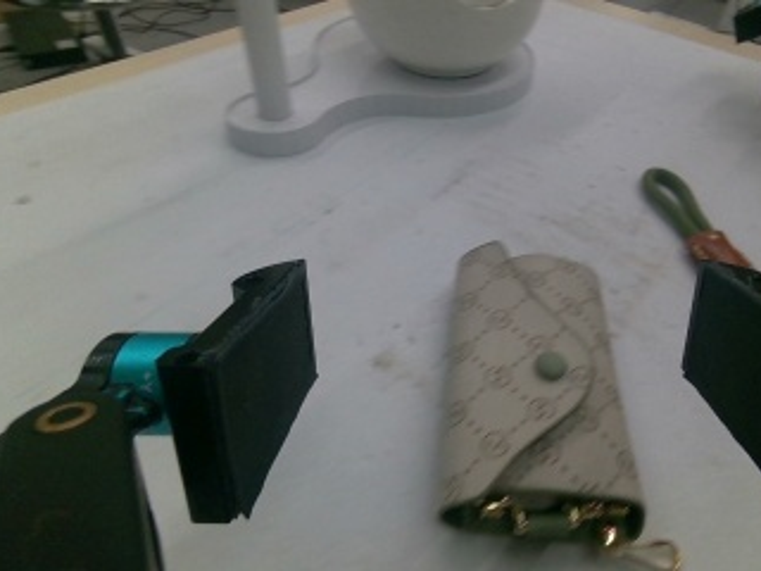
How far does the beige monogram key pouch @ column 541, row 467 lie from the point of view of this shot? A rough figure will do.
About 15 cm.

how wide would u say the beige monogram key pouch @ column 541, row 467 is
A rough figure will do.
About 6 cm.

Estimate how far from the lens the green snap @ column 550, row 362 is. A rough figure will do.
About 17 cm.

